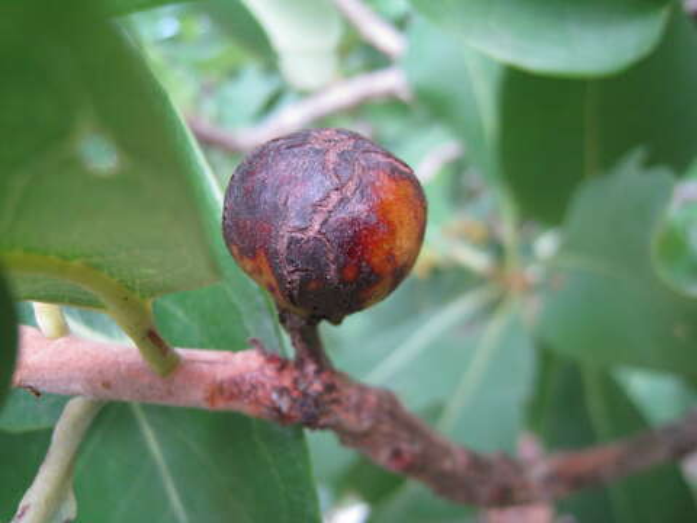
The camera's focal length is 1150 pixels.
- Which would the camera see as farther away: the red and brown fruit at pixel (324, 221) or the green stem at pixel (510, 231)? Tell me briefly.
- The green stem is the farther one.
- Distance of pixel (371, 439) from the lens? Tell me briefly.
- Pixel (371, 439) sits about 11.1 centimeters away.
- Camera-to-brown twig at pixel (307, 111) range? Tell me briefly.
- Looks like 21.9 centimeters.
